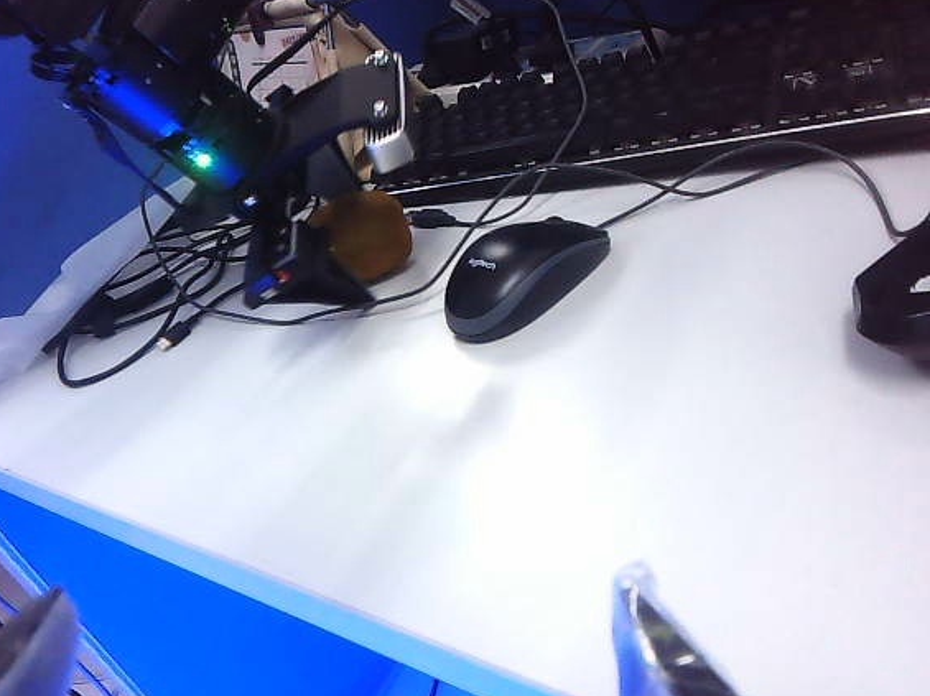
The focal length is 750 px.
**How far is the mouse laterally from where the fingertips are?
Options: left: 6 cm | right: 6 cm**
right: 6 cm

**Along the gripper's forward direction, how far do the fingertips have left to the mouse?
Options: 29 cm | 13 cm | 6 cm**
29 cm

